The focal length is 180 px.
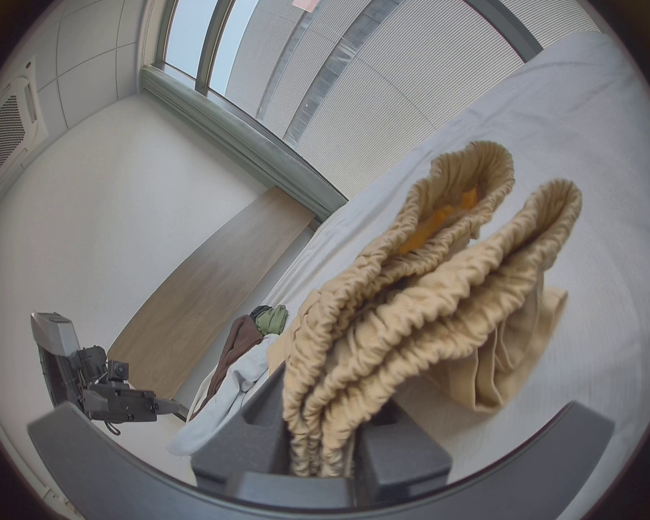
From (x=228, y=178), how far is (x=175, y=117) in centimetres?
94.9

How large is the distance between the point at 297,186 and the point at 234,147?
59.7cm

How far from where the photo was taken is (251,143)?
41.69 inches

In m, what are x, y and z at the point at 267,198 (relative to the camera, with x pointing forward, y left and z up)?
(1.226, 0.403, 0.437)

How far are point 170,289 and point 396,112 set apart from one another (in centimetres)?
146.1

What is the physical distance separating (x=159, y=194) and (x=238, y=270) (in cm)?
78.5

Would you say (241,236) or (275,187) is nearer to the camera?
(241,236)

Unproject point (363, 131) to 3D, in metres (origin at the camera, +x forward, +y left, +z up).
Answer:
(0.902, -0.224, 0.730)

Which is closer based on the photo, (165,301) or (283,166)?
(165,301)

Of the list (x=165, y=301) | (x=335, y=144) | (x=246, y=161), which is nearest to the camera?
(x=165, y=301)

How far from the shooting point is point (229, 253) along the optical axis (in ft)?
3.162

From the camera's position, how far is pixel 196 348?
2.317ft

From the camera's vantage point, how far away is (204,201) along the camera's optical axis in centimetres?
105.1

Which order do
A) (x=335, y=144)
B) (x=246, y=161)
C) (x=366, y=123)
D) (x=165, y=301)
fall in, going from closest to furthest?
(x=165, y=301)
(x=366, y=123)
(x=335, y=144)
(x=246, y=161)

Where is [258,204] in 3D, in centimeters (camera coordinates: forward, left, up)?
(117.2, 44.9, 37.4)

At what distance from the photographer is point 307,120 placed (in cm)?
100.4

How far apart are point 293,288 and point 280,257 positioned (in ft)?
1.932

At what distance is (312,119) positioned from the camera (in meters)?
0.987

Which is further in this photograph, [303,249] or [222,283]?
[303,249]

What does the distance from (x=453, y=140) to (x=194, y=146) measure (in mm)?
1691

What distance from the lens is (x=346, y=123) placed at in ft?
3.012

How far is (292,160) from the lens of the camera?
111.7cm

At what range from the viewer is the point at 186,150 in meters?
1.083
